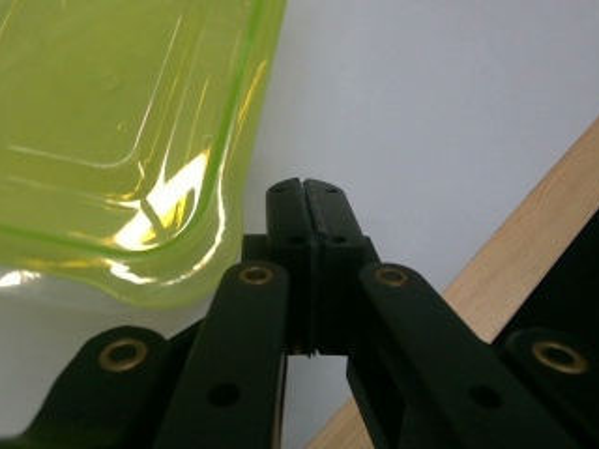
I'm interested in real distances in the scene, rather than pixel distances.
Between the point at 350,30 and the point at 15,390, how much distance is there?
6.92 inches

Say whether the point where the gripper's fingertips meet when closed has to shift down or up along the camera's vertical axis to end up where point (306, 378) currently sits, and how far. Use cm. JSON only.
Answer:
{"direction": "down", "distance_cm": 4.7}

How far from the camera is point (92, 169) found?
0.131 meters

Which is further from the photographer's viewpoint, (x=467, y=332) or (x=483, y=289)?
(x=483, y=289)

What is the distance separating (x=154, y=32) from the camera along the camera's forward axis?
15.3 cm

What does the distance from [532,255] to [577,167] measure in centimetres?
5.4

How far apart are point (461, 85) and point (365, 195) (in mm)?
71

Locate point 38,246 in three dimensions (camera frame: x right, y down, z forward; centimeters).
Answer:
(-7.6, 0.6, 11.3)

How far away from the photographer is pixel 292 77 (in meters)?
0.159

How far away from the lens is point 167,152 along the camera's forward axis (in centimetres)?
14.1

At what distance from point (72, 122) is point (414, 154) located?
12.7 cm

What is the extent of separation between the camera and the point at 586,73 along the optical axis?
197mm

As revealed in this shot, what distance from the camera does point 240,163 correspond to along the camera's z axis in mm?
144

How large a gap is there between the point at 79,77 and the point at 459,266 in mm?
154

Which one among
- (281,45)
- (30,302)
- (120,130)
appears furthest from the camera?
(281,45)

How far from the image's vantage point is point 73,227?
11.9 cm

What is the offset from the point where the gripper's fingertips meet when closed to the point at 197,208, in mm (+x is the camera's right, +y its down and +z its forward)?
(-36, -7, 18)

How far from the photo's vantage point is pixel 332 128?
0.513 feet

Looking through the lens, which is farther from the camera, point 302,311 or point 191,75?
point 191,75

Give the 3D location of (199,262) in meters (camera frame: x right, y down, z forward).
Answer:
(-0.031, 0.012, 0.123)

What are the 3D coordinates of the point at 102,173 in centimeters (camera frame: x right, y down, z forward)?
(-6.6, -1.7, 13.2)

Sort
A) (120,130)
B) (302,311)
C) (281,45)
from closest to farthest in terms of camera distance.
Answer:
(302,311)
(120,130)
(281,45)

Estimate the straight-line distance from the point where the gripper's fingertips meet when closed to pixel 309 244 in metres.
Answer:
0.029

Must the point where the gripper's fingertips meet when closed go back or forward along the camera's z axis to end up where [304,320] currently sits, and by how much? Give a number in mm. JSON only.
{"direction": "back", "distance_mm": 28}

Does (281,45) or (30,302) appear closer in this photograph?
(30,302)

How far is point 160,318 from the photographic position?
0.113 metres

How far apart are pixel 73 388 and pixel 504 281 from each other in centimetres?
15.5
